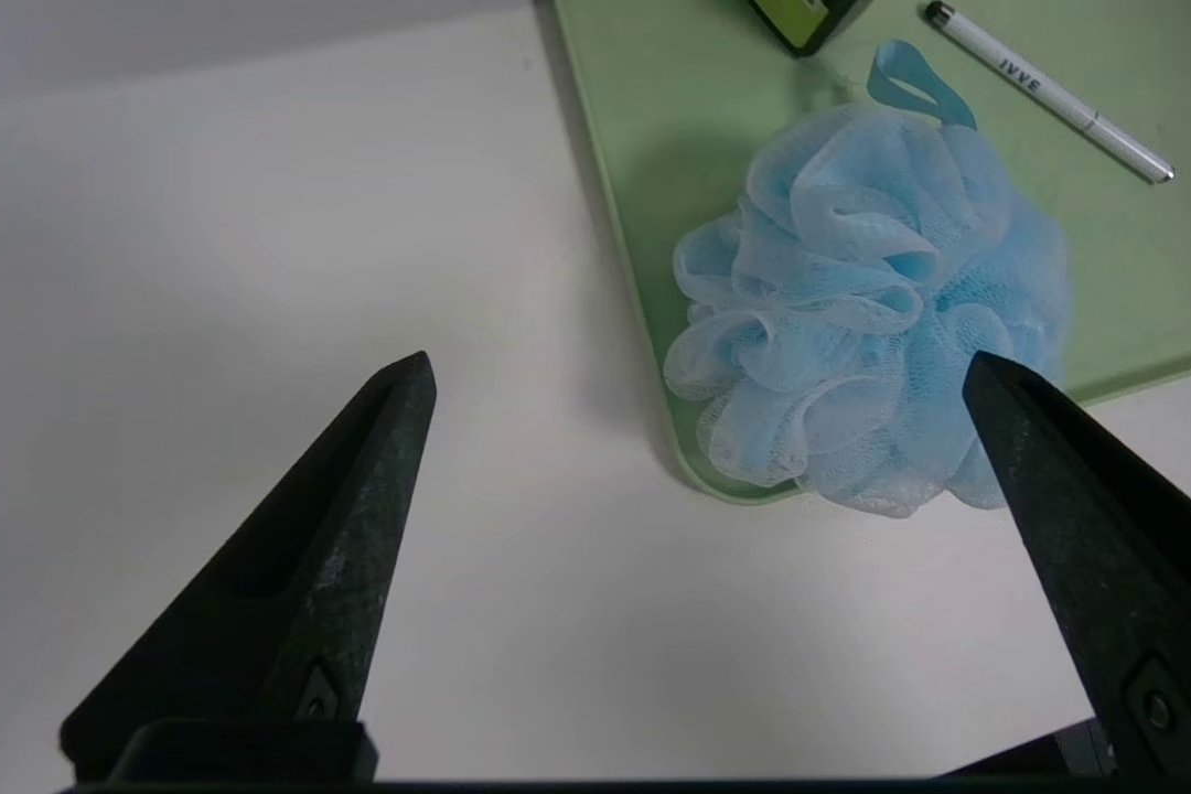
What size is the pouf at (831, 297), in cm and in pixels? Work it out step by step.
Actual span ≈ 12.7 cm
Edge pixels: (672, 262), (1058, 348)
Span in the image = √((1058 - 672)² + (348 - 262)²) = 395 px
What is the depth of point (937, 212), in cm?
20.1
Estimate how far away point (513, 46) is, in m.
0.295
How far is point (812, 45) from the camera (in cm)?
29.9
